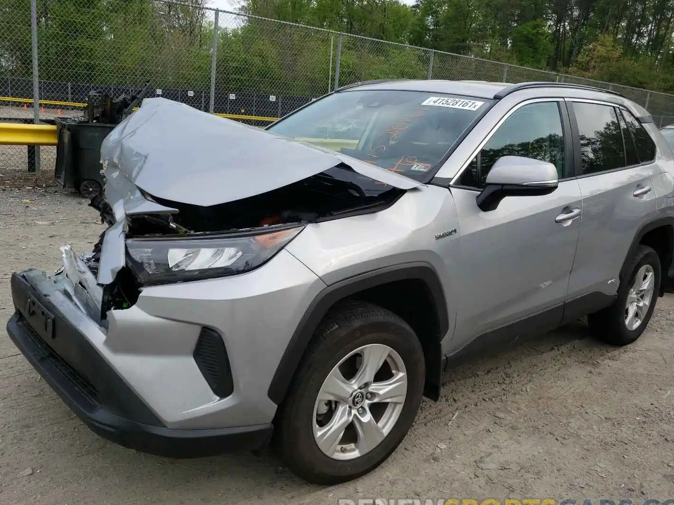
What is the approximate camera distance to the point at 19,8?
842 centimetres

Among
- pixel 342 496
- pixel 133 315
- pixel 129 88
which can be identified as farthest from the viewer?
pixel 129 88

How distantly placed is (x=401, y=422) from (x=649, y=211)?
255cm

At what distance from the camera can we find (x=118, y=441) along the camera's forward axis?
2.16 m

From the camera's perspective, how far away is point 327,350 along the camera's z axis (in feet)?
7.66

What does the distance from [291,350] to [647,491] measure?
71.5 inches

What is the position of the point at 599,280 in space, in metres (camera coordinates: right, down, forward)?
(1.68, 0.18, 3.82)

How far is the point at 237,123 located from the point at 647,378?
3.09 metres

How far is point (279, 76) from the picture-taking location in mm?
11278

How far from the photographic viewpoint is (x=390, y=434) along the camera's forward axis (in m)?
2.70

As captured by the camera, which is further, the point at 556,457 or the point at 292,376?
the point at 556,457

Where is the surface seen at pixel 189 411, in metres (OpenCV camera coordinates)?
(-0.52, 0.56, 2.12)

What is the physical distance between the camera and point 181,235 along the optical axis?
2267 mm

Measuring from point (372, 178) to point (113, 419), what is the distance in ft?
4.50

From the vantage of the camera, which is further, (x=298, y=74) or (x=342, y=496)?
(x=298, y=74)

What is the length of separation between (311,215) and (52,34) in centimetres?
799

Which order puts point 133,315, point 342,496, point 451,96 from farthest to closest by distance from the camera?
point 451,96, point 342,496, point 133,315

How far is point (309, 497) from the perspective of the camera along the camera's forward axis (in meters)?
2.55

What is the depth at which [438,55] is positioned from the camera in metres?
13.0

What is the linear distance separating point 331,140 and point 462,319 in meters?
1.35

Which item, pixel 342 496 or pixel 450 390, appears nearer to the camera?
pixel 342 496

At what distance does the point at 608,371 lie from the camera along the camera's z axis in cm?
403

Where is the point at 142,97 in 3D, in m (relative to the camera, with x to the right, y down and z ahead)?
(-2.65, -2.12, 8.32)
